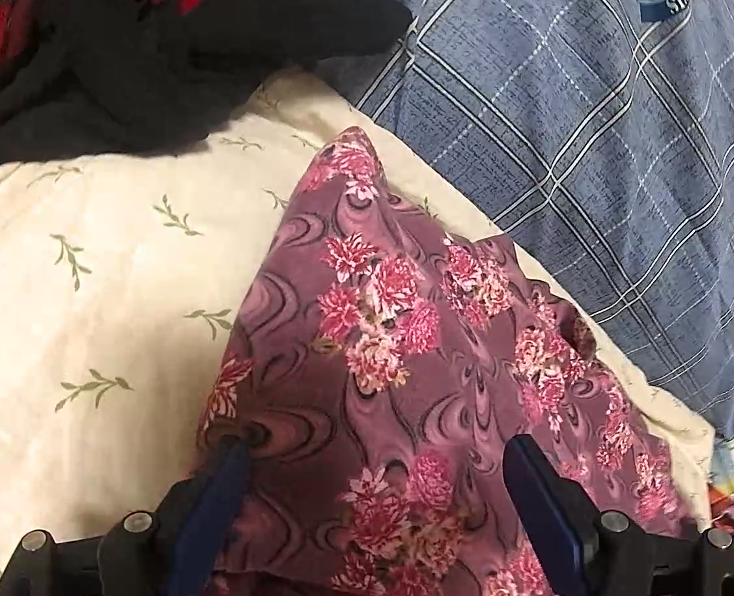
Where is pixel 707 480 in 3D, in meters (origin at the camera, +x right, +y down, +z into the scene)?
(0.522, 0.265, 0.398)

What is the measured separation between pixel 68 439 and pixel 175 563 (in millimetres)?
80

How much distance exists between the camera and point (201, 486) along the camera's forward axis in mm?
83

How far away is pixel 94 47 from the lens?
0.431 feet

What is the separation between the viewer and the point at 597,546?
61mm

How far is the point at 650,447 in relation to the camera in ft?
0.821

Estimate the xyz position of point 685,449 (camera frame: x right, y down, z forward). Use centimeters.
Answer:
(41.7, 18.8, 37.4)

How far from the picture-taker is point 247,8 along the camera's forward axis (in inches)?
6.64

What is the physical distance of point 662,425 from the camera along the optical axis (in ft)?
1.177

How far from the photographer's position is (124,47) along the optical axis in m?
0.142

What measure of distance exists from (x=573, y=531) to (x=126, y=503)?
133mm

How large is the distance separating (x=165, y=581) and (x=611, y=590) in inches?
3.25

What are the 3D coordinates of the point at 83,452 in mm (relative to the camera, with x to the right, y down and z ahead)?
(-98, 50, 104)

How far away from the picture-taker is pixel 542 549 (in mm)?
78

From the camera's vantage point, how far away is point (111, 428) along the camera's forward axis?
115 mm
